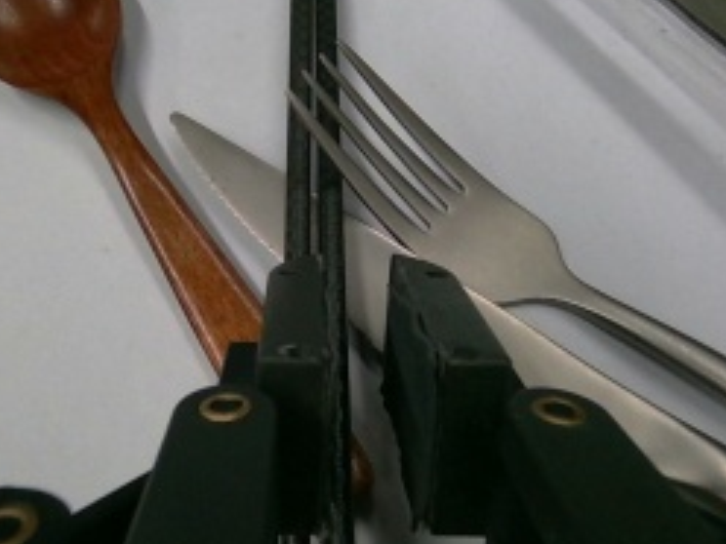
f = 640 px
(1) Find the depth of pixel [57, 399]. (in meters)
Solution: 0.123
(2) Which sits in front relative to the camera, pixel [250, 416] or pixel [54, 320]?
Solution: pixel [250, 416]
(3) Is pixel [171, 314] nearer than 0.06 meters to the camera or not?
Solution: No.
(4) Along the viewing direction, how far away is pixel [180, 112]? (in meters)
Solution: 0.155
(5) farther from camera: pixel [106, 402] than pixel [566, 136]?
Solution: No.
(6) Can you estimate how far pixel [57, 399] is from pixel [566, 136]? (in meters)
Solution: 0.121
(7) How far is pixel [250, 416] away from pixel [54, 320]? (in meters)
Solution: 0.085
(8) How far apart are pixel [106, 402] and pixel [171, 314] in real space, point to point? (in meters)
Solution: 0.022
